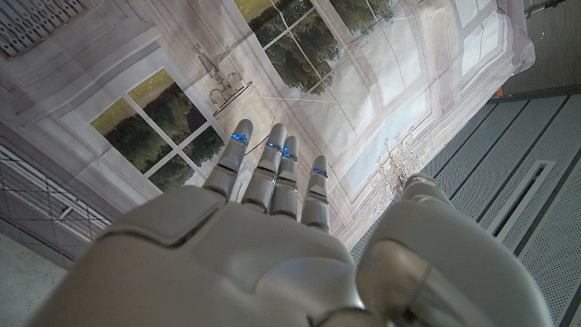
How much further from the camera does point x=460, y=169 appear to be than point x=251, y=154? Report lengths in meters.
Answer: 1.026 meters.
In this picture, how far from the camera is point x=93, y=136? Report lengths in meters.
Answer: 0.381 meters.
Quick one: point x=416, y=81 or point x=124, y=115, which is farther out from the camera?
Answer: Point x=416, y=81.
